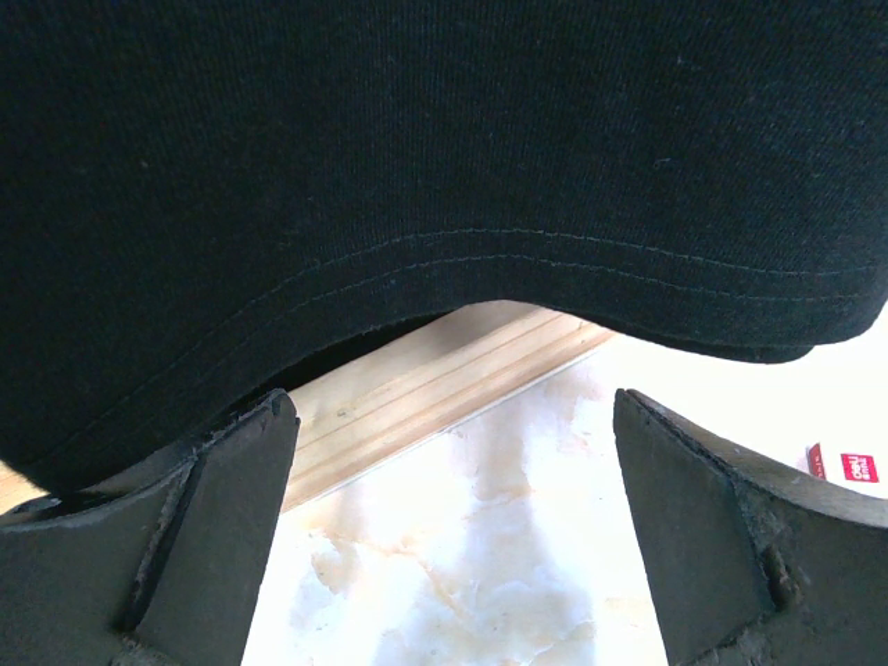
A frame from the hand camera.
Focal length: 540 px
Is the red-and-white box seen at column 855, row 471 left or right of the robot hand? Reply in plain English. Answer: To bring the tool in line with the red-and-white box seen at column 855, row 471, nudge it right.
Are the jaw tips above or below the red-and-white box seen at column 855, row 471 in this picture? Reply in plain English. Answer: The jaw tips appear above the red-and-white box seen at column 855, row 471 in the picture.
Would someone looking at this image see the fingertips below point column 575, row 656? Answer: No.
